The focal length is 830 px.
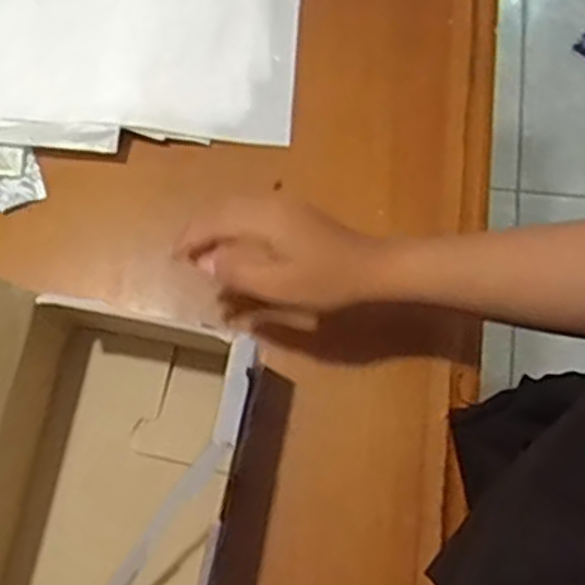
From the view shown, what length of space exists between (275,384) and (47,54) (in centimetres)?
32.2

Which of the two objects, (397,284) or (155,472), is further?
(155,472)

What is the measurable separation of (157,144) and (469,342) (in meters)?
0.283

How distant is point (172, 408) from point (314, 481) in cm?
11.5

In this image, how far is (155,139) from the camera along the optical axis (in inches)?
25.49

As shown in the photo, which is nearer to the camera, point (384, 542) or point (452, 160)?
point (384, 542)

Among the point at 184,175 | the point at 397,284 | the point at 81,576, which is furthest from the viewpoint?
the point at 184,175

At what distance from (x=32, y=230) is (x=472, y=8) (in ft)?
1.303

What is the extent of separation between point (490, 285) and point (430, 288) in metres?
0.033

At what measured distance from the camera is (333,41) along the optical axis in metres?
0.685

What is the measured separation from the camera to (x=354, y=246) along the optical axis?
0.495 metres

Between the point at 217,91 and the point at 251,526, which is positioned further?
the point at 217,91

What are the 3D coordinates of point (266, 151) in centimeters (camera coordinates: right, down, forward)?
(-2.2, -11.1, 65.5)

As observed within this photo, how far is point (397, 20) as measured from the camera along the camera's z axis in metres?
0.694

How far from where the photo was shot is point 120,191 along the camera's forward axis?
647 millimetres

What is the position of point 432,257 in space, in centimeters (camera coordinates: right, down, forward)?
(7.9, -2.0, 49.3)

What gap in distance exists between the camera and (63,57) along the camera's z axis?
2.145 ft

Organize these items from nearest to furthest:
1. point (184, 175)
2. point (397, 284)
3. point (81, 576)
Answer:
point (397, 284) < point (81, 576) < point (184, 175)

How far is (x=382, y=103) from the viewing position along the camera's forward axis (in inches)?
26.94

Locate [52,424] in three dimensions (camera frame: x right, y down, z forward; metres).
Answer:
(-0.182, 0.100, 0.614)

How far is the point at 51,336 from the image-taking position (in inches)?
24.08

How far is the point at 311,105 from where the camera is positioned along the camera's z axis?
675 mm

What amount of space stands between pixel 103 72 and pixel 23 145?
0.087 m
